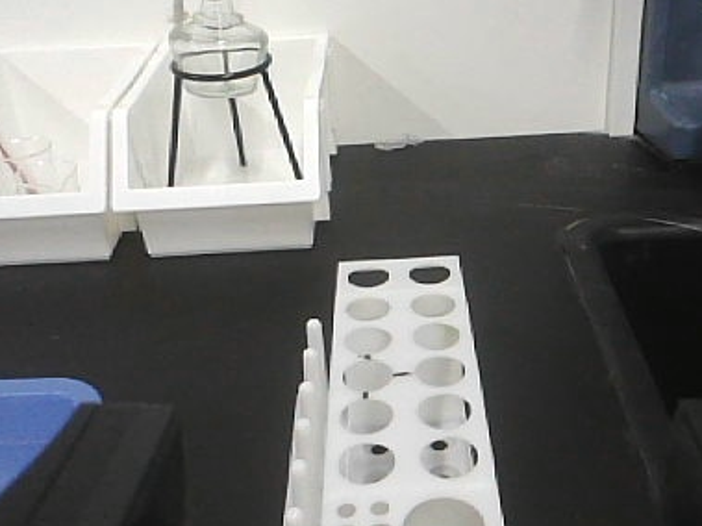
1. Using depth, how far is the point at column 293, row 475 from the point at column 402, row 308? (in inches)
4.3 inches
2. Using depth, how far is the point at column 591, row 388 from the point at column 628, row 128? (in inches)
15.9 inches
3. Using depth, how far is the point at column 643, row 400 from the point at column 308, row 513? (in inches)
9.7 inches
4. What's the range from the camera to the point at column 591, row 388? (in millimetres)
557 millimetres
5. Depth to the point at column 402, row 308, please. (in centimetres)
47.3 centimetres
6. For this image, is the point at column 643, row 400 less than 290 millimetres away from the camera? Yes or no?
no
